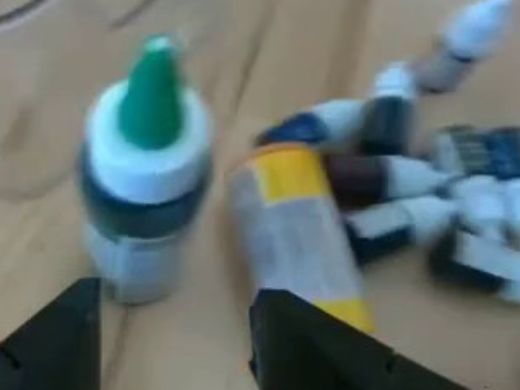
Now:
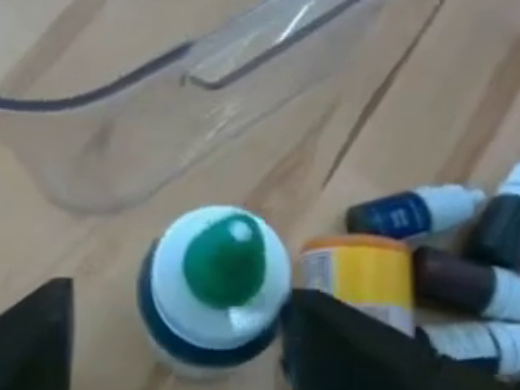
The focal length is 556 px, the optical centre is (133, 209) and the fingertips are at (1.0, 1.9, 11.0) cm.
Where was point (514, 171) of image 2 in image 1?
[378, 79]
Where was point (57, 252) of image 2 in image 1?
out of view
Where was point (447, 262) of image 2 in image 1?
[349, 159]
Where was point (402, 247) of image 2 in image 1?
[310, 149]
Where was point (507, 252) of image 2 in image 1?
[393, 141]
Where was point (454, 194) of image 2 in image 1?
[339, 105]
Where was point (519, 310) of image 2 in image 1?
[414, 185]
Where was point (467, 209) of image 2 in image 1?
[353, 114]
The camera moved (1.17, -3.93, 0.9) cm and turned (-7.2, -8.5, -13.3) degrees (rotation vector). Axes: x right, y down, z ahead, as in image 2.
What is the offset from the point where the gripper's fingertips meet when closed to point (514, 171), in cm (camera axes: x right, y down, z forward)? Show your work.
Match in image 1: (378, 79)
Lens distortion: small
Corrected for the turn = (378, 79) rotated by (7.2, 8.5, 13.3) degrees = (530, 67)
Disparity in y = 67 − 171 = -104 px
Pixels from centre = 67 − 209 = -142 px
Depth = (focal length × move down − pixels from centre × move ahead) / disparity = (556 × (-3.93) − (-142) × 0.9) / (-104) = (-2185.08 − (-127.8)) / (-104) = -2057.28 / (-104) = 19.8 cm
Right of the camera = (x − centre x) × depth / focal length = (514 − 133) × 19.8 / 556 = 13.6 cm
Down from the camera = (y − centre y) × depth / focal length = (171 − 209) × 19.8 / 556 = -1.4 cm
Offset = (right, down, depth) − fingertips = (13.6, -1.4, 19.8) − (1.0, 1.9, 11.0) = (12.6, -3.3, 8.8) cm
Between the fingers? no
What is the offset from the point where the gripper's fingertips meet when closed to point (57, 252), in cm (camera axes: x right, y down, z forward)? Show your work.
Match in image 1: out of view, so can't triangulate
Depth ≈ 20.7 cm
Right of the camera = (x − centre x) × depth / focal length = (57 − 133) × 20.7 / 556 = -2.8 cm
Down from the camera = (y − centre y) × depth / focal length = (252 − 209) × 20.7 / 556 = 1.6 cm
Offset = (right, down, depth) − fingertips = (-2.8, 1.6, 20.7) − (1.0, 1.9, 11.0) = (-3.8, -0.3, 9.7) cm
Between the fingers? no
